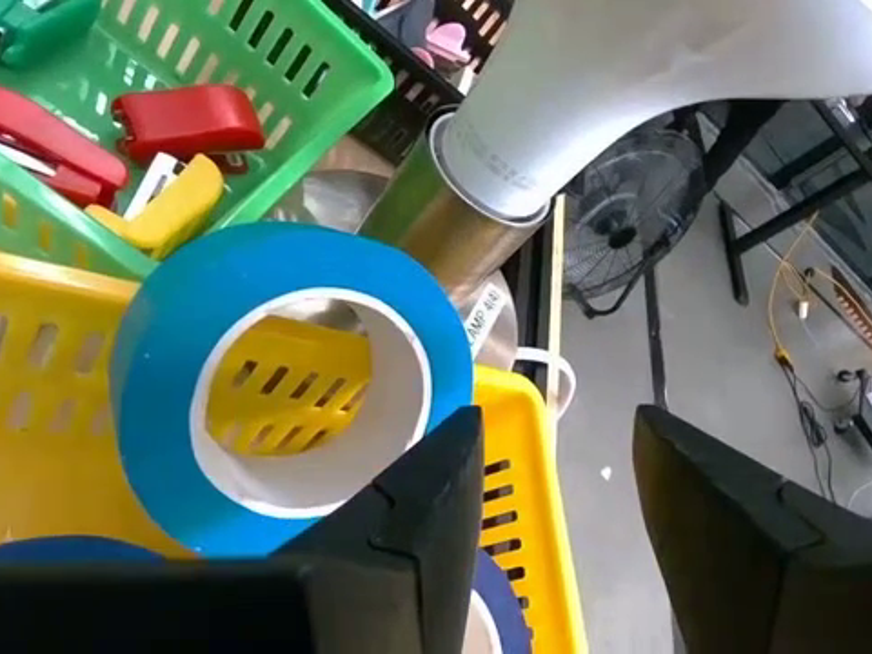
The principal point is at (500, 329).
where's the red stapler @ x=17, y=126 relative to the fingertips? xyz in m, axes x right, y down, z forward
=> (-0.130, -0.067, 0.032)
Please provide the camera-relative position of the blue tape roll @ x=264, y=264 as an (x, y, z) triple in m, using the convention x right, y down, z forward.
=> (-0.040, -0.010, 0.095)
